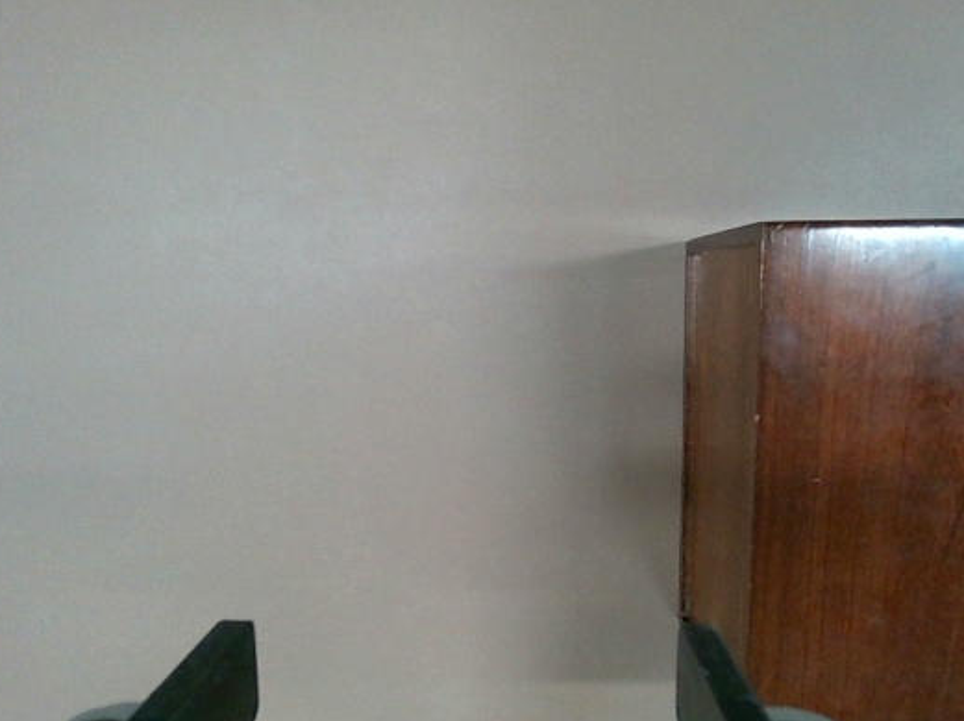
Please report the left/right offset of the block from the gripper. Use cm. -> right 23.3cm
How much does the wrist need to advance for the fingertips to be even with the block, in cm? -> 25.8cm
